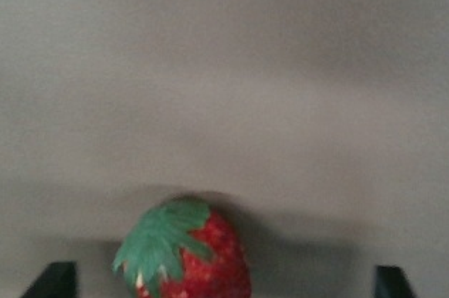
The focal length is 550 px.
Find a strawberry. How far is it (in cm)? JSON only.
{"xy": [182, 261], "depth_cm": 13.5}
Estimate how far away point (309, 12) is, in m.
0.14
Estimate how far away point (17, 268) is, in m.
0.16
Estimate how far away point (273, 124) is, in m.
0.15
